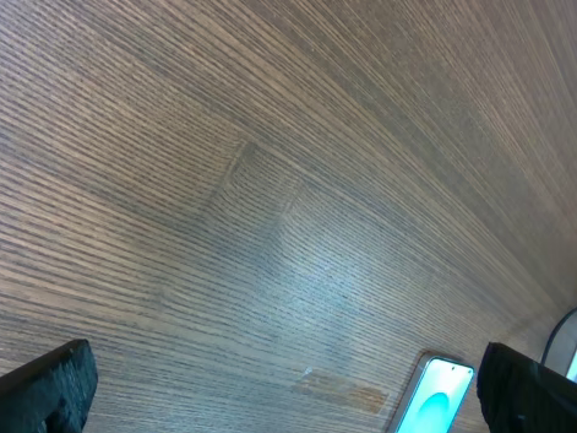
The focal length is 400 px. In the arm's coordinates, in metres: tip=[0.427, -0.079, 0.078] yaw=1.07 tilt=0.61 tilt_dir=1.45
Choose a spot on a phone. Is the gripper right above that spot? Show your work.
Phone: pixel (424, 416)
Going straight down, the gripper lands at: (174, 255)
Error right in the picture ≈ 0.178 m
Error up in the picture ≈ -0.157 m
Picture right, in the arm's axes = (cos(yaw), sin(yaw)) = (cos(1.07), sin(1.07)) = (0.480, 0.877)
Picture up, in the arm's axes = (-sin(yaw), cos(yaw)) = (-0.877, 0.480)
Move = error right × picture right + error up × picture up = 0.178 × (0.480, 0.877) + (-0.157) × (-0.877, 0.480) = (0.223, 0.081) m
New position = tip + move = (0.427, -0.079) + (0.223, 0.081) = (0.650, 0.002) m
Length of the move = √(0.223² + 0.081²) = 0.237 m
Lined up (within 0.02 m)? 0.237 ≥ 0.02, so no
